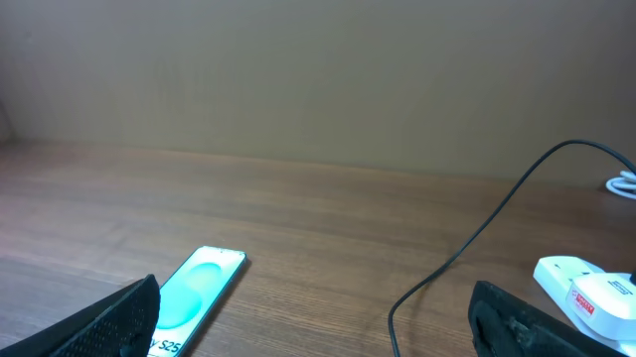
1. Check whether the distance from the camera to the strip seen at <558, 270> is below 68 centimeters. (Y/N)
Y.
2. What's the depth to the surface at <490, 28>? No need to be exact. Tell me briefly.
From where the picture was taken, the surface at <490, 28> is about 48 centimeters away.
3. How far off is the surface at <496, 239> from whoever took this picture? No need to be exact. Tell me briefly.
The camera is separated from the surface at <496, 239> by 41 centimeters.
